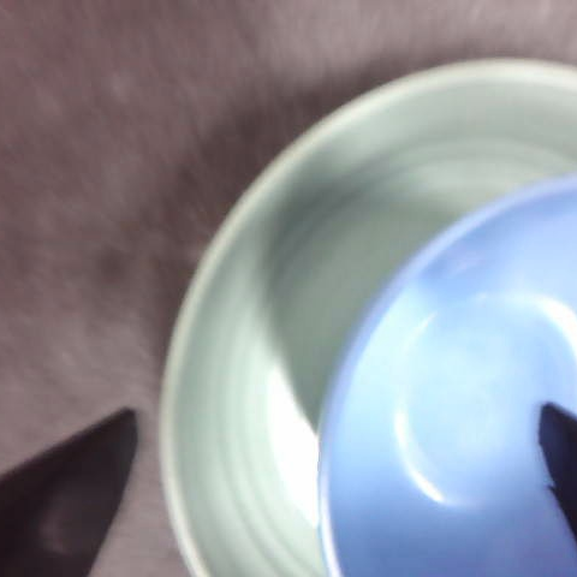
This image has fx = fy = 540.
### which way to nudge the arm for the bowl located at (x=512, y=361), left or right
right

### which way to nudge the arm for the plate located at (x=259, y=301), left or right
left

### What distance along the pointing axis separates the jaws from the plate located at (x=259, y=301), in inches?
1.7in

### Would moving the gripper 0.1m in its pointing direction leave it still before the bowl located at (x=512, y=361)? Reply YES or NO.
NO

